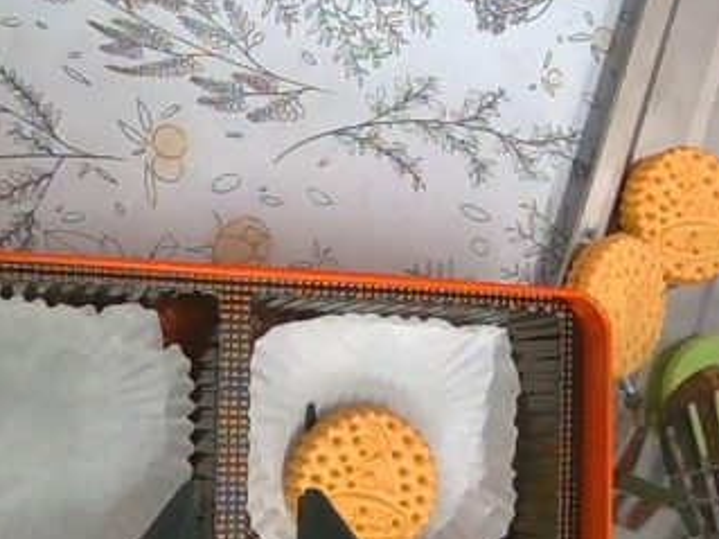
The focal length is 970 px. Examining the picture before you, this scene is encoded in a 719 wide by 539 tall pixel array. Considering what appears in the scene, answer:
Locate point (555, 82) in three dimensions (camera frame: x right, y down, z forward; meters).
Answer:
(0.067, -0.064, 0.356)

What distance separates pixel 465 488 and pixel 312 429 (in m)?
0.057

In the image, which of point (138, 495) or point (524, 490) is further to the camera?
point (524, 490)

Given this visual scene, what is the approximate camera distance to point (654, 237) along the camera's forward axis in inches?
13.84

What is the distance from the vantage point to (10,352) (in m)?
0.259

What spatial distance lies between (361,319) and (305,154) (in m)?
0.059

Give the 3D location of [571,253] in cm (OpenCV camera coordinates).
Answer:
(7.1, -0.4, 33.9)

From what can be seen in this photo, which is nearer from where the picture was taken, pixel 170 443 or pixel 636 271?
pixel 170 443

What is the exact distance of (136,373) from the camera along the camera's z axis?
0.874ft

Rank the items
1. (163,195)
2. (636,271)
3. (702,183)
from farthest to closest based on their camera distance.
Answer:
1. (702,183)
2. (636,271)
3. (163,195)

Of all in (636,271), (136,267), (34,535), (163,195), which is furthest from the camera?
(636,271)

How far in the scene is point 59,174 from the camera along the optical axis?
0.286 m

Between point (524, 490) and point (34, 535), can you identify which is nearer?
point (34, 535)

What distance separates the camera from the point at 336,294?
0.867 feet

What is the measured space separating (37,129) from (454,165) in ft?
0.449

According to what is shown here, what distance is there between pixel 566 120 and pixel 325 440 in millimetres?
147

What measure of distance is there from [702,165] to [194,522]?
0.285m

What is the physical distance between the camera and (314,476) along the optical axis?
0.962ft

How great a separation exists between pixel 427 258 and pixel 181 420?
10.5 cm

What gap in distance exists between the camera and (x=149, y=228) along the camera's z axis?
11.62 inches

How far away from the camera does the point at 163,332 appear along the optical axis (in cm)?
26.8

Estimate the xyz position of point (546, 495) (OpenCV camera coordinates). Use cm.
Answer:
(5.6, 6.8, 29.2)

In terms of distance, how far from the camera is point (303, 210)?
31.5cm
